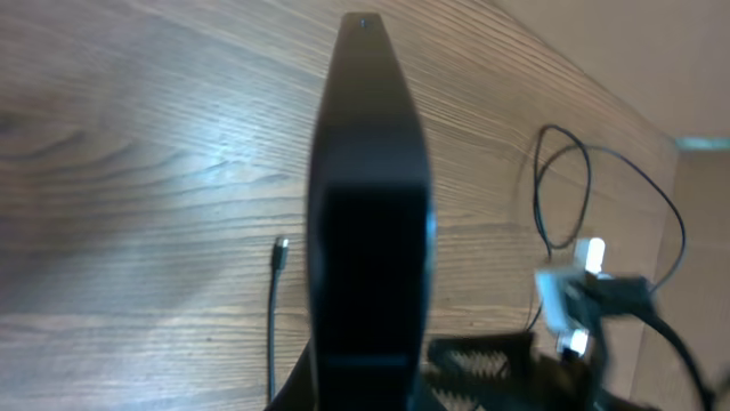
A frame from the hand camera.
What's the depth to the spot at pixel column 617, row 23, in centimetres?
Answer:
44.9
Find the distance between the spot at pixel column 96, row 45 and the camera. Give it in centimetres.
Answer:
24.1
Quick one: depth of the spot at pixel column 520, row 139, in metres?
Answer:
0.512
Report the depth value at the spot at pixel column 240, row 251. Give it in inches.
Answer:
12.2
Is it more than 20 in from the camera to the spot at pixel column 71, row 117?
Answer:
no
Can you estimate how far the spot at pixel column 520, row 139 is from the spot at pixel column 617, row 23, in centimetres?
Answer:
17.4
